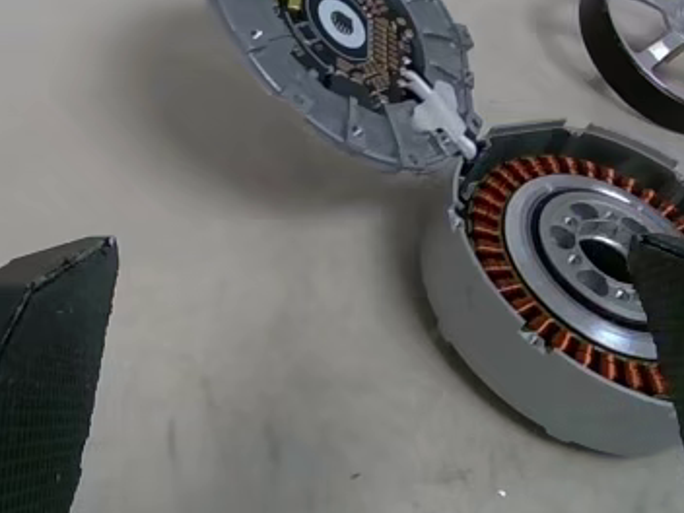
- depth check: the surface at <166, 387> beyond the surface at <642, 123>? (yes/no)
= no
- Can you tell how far the surface at <397, 478> is from the camera? [cm] Number only.
= 14.0
- Camera distance of the surface at <107, 484>? [cm] Number only.
= 12.3
- Quick one: depth of the surface at <376, 276>? [cm] Number only.
= 16.6
- Depth check: is the surface at <665, 6> in front of the surface at <405, 35> from the camera's point of view? (yes/no)
= no
